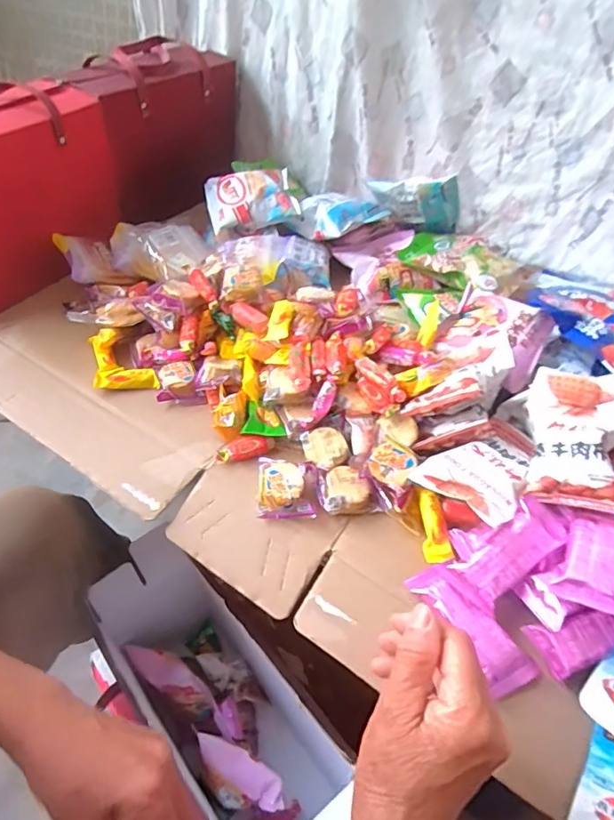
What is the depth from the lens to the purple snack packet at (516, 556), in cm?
40.2
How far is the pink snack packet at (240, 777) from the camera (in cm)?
51.2
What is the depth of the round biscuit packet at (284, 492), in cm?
46.9
